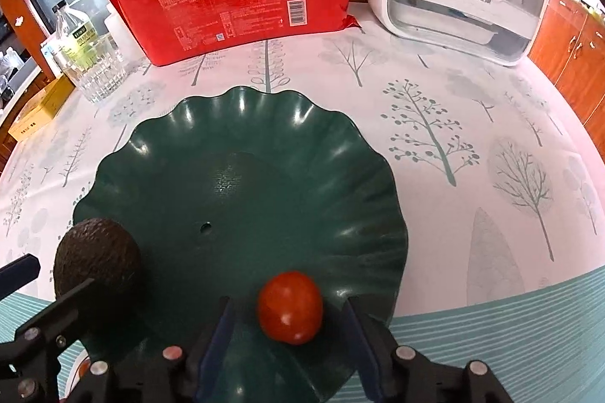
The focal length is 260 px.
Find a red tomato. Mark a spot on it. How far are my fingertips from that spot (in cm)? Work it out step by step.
Where the fingertips would meet: pixel (290, 306), depth ≈ 12.9 cm
Red tomato: pixel (290, 301), depth ≈ 11.9 cm
Forward = object depth − fingertip depth = 11.9 − 12.9 = -1.0 cm
Right of the fingertips ≈ 0.0 cm
Down from the fingertips ≈ -0.5 cm
Distance = √(forward² + right² + down²) = √((-1.0)² + 0.0² + (-0.5)²) = 1.1 cm
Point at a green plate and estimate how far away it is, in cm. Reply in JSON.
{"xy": [245, 186], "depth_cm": 17.4}
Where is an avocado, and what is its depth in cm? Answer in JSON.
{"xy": [96, 250], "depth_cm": 11.5}
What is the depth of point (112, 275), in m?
0.117
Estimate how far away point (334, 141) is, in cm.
16.4
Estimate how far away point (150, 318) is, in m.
0.147
